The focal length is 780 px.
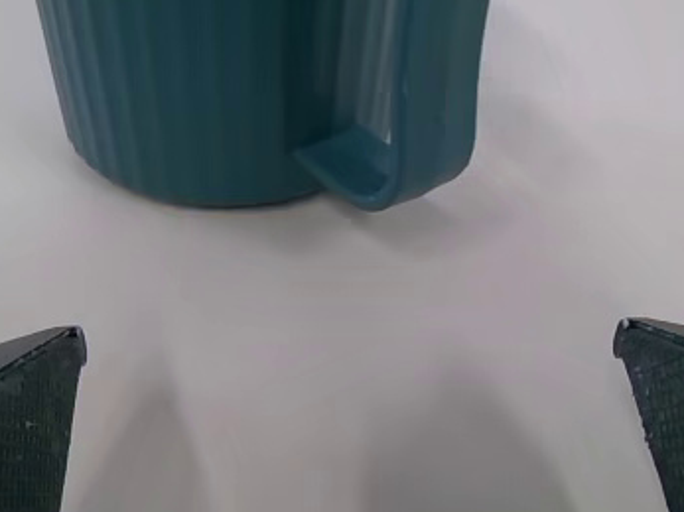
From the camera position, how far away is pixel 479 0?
0.407ft

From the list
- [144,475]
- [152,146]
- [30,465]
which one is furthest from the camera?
[152,146]

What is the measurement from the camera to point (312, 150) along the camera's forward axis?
0.507ft

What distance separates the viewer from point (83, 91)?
0.154m

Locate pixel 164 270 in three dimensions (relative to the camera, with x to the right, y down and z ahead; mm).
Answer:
(-34, 3, 148)

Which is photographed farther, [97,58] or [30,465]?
[97,58]

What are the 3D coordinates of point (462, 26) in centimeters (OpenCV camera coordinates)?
(1.8, -3.5, 12.5)

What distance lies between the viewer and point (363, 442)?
4.67 inches

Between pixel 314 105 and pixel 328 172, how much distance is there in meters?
0.013

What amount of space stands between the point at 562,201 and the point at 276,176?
6.1cm

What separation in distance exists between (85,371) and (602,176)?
118 millimetres

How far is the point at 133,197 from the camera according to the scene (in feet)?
0.547

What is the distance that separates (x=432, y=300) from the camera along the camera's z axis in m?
0.143

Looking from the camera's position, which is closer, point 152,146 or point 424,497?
point 424,497

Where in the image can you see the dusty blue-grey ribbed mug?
[229,18]

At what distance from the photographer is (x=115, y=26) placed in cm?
14.0

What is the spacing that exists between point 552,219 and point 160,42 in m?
0.085

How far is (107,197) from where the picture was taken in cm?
16.7
